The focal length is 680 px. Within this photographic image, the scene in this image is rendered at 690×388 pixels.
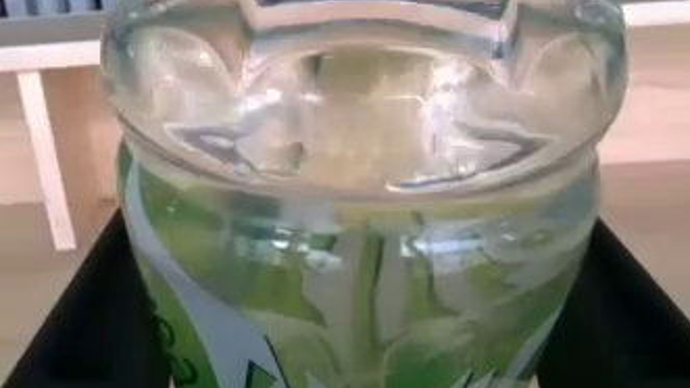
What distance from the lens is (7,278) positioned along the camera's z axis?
0.488 m

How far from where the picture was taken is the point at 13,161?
0.596 m

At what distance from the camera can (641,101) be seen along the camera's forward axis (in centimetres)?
60.4

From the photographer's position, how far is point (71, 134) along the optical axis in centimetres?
50.5

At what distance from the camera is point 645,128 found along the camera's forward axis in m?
0.613
